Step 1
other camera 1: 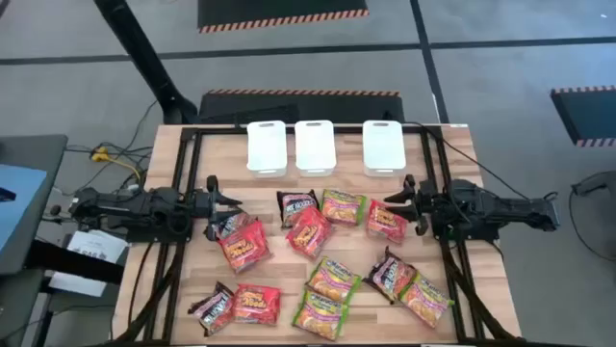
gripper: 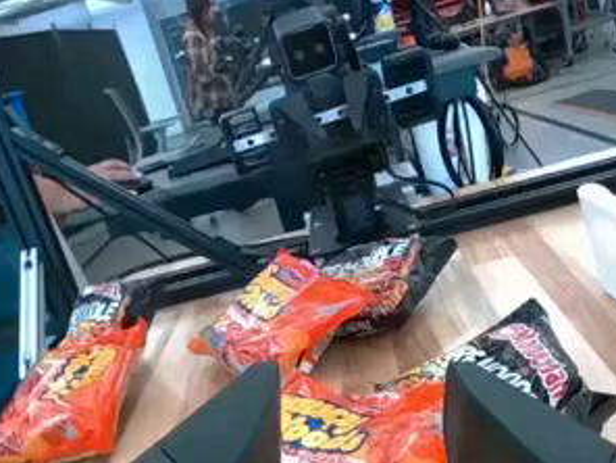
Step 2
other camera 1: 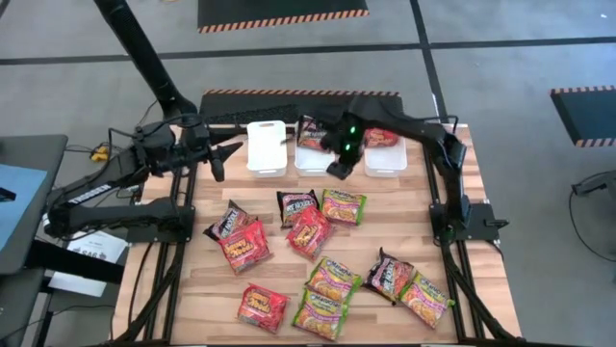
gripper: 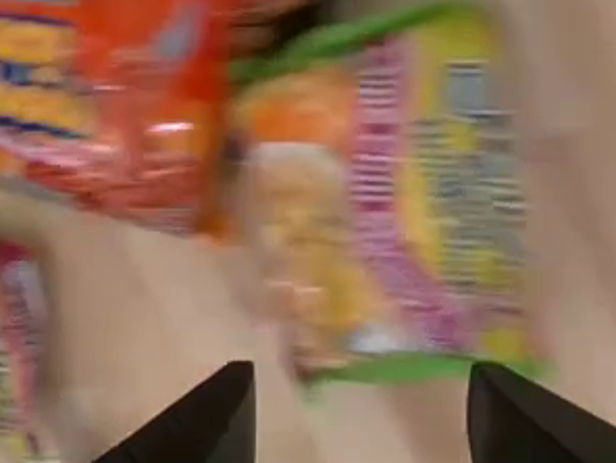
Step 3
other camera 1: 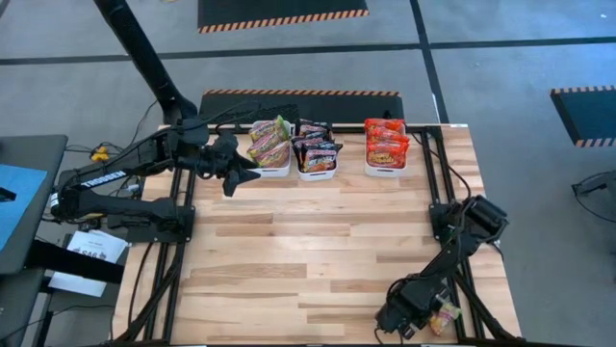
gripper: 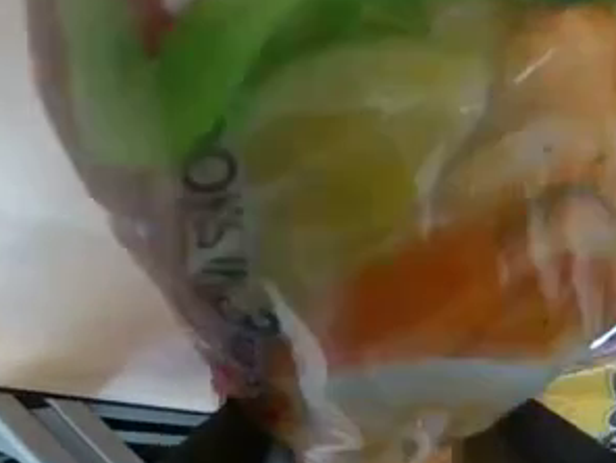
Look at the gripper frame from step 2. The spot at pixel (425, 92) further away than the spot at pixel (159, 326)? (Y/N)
N
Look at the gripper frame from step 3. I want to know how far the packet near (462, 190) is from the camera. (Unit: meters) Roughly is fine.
0.07 m
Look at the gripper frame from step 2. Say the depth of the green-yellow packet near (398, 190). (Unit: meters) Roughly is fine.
0.25 m
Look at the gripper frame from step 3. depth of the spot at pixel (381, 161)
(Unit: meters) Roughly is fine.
0.07 m
